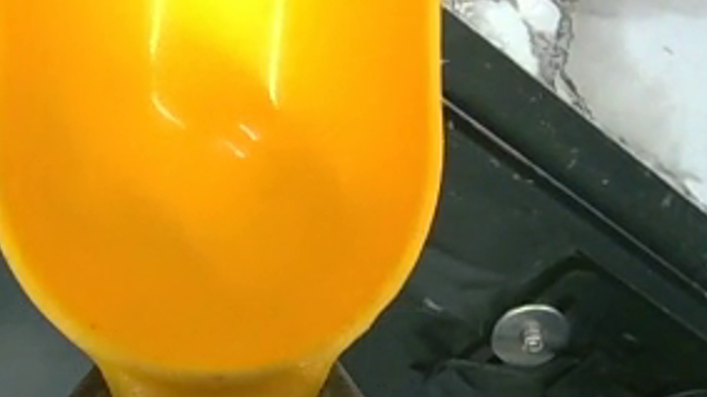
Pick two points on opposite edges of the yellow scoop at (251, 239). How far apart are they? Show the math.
Actual size ~ 5.2 cm
Edge pixels: (1, 239), (420, 239)
Size in pixels = 420 - 1 = 419 px
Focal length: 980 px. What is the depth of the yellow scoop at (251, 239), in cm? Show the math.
Distance = focal length * actual size / size in pixels = 980 * 5.2 / 419 = 12.2 cm
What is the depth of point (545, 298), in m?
0.370
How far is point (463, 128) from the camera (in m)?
0.336
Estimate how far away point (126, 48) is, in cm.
12.6
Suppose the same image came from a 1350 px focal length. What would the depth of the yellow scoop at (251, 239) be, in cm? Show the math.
Distance = focal length * actual size / size in pixels = 1350 * 5.2 / 419 = 16.8 cm
